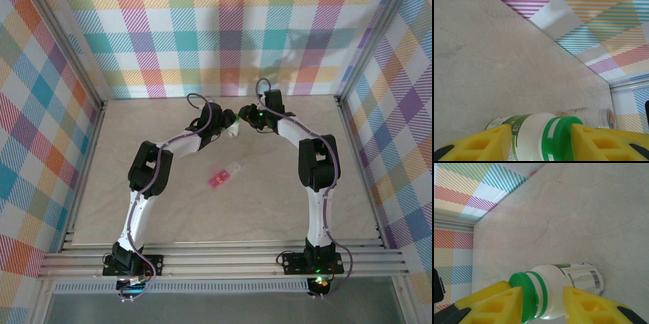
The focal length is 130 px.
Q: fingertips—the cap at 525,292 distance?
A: 1.4 cm
